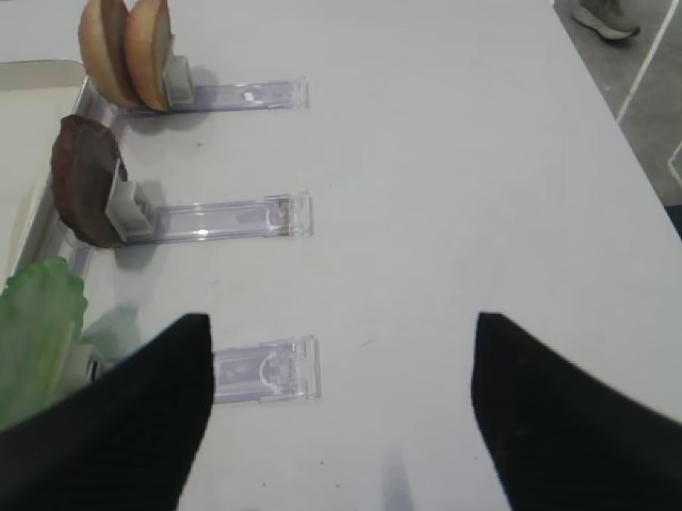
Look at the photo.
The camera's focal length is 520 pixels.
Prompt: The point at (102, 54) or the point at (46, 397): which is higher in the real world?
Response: point at (102, 54)

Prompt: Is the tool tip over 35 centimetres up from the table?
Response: no

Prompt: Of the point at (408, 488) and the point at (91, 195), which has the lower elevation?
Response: point at (408, 488)

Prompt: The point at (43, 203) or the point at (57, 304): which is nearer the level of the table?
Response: point at (43, 203)

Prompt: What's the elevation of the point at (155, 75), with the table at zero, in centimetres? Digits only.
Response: 5.5

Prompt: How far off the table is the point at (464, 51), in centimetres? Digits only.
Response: 0.0

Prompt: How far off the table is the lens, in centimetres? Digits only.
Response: 31.3

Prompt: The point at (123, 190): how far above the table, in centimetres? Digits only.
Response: 4.2

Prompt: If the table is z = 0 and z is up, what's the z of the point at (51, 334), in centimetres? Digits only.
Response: 5.9

